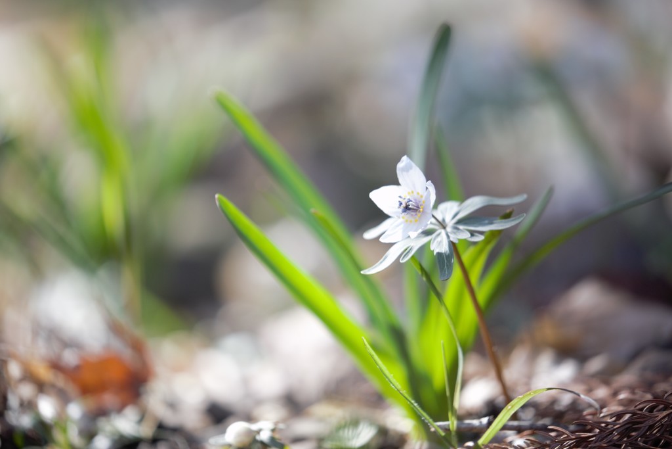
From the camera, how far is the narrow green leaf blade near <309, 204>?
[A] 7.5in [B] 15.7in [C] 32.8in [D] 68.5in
[A]

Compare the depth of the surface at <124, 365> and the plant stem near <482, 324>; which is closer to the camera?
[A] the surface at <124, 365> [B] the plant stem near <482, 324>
[B]

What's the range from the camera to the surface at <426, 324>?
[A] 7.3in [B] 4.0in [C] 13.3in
[A]

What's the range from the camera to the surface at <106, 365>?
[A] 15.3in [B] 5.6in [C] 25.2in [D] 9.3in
[D]

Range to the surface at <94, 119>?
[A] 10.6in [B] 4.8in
[A]

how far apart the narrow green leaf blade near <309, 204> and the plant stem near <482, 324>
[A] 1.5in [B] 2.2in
[B]

